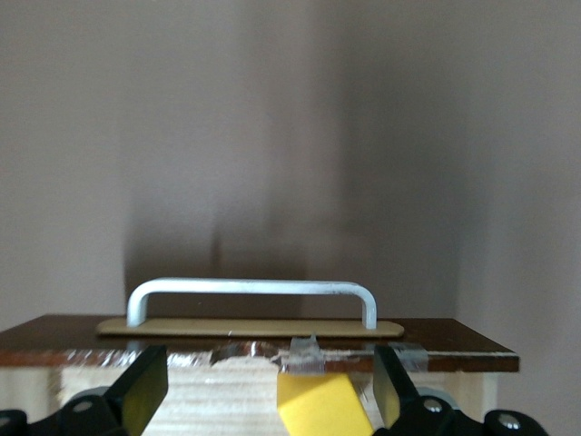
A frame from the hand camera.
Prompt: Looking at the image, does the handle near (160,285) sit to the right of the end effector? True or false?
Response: False.

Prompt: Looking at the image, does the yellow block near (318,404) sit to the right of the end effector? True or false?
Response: True.

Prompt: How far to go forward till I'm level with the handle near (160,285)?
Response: Along where the gripper points, the separation between its tips and the handle near (160,285) is 8.1 cm.

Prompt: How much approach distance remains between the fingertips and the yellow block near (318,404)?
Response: The gripper's remaining advance to be level with the yellow block near (318,404) is 6.0 cm.

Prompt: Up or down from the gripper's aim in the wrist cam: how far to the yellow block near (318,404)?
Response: For the arm to point straight at the yellow block near (318,404), its up/down shift in the gripper's own frame is 6.3 cm down.

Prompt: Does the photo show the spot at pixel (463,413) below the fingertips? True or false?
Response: True.

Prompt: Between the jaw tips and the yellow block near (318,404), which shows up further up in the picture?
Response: The jaw tips are further up in the picture.

